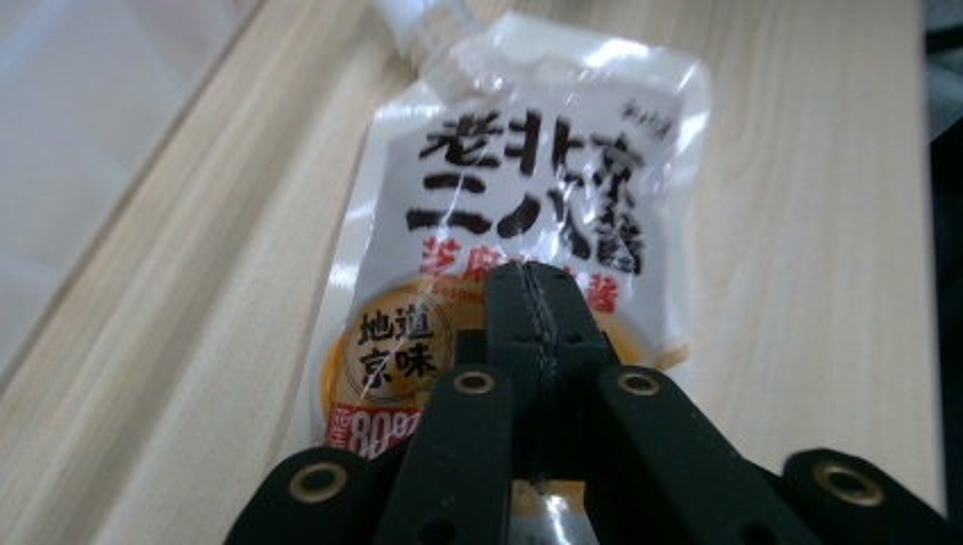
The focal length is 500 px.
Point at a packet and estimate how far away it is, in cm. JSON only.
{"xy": [530, 162], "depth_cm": 11.7}
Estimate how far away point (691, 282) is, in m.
0.137
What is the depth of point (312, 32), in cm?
14.5
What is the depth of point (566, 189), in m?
0.117
